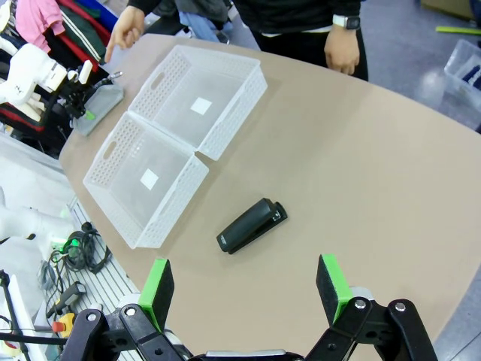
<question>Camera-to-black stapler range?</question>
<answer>42 cm</answer>
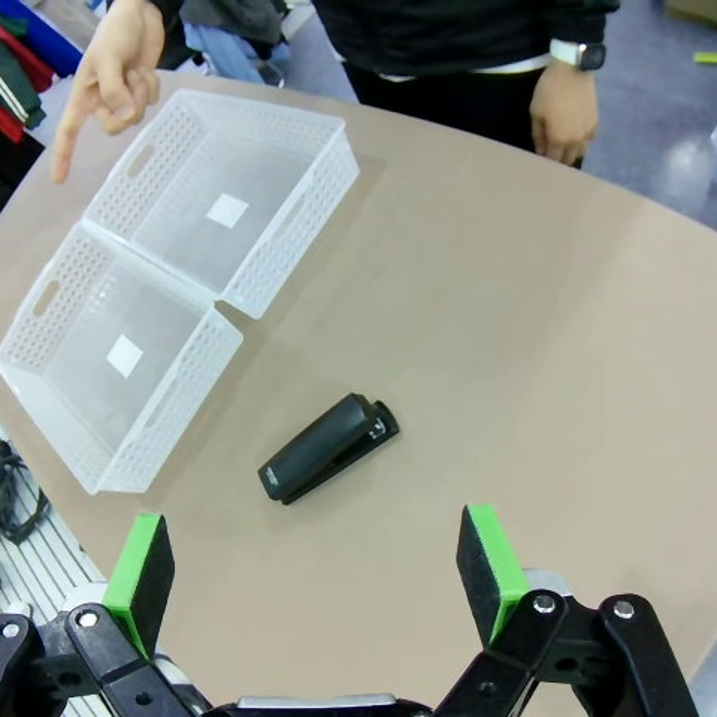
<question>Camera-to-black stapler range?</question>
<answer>42 cm</answer>
